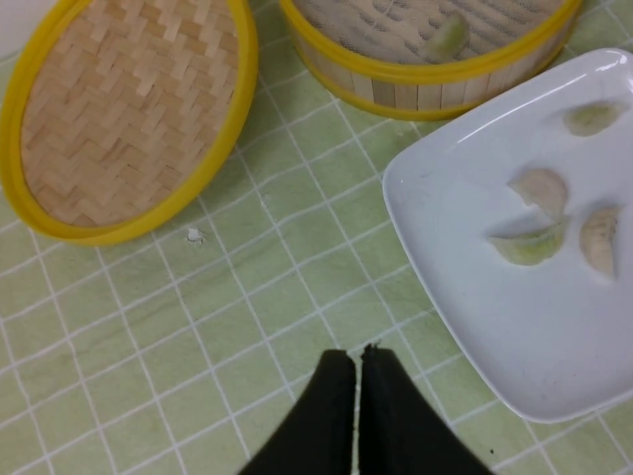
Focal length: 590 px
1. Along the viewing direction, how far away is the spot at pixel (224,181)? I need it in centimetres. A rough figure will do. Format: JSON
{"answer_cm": 51}
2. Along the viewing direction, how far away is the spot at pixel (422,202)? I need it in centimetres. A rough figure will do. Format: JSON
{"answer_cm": 47}
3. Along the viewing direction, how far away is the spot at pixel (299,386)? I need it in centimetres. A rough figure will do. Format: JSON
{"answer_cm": 45}
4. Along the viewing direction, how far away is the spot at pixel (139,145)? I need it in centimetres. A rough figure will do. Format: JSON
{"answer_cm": 51}
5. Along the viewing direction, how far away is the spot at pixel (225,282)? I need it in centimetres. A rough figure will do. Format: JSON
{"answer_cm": 48}
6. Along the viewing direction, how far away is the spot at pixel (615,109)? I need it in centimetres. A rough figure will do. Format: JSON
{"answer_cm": 46}
